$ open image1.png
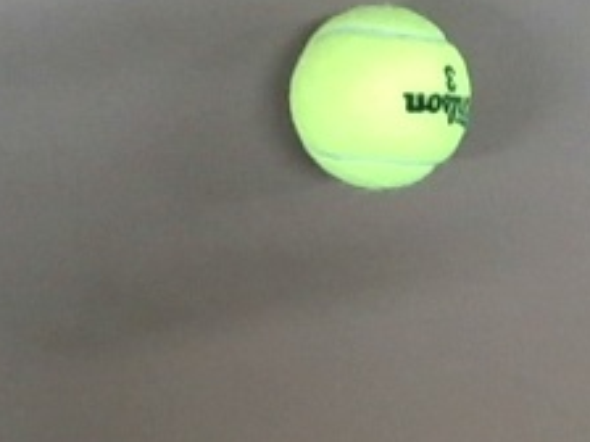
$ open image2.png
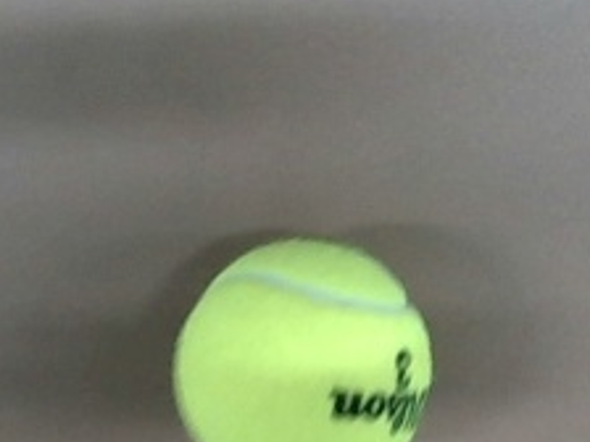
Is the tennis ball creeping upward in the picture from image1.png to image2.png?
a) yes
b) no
b)
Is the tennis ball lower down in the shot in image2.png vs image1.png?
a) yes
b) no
a)
